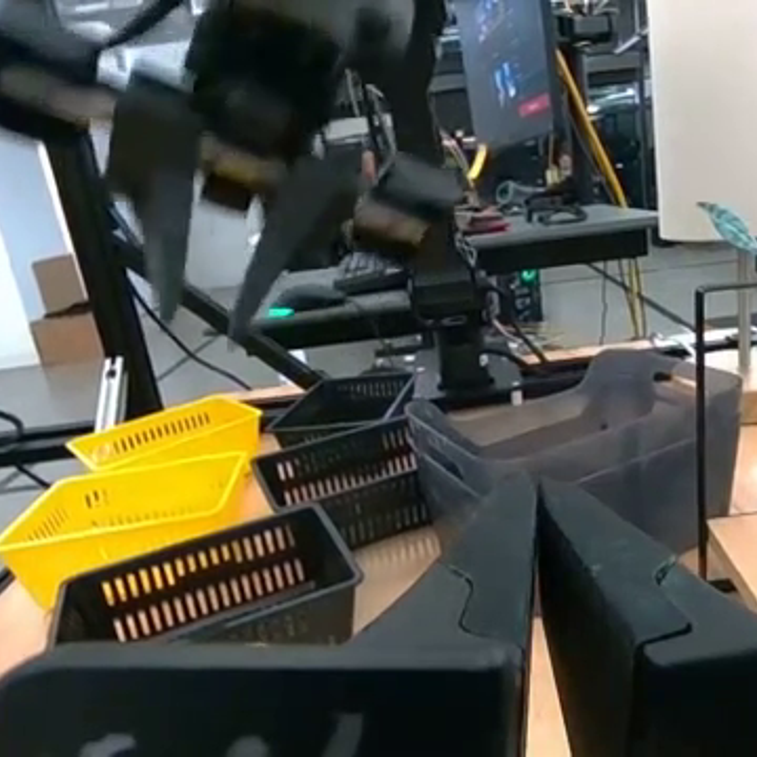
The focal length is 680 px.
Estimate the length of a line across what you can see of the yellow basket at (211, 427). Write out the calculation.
Real size ≈ 16.0 cm
Opposite edges: (74, 440), (258, 424)
Apparent size = √((258 - 74)² + (440 - 424)²) = 185 px
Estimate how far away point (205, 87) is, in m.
0.263
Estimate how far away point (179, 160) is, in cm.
25.8
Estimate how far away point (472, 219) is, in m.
1.261
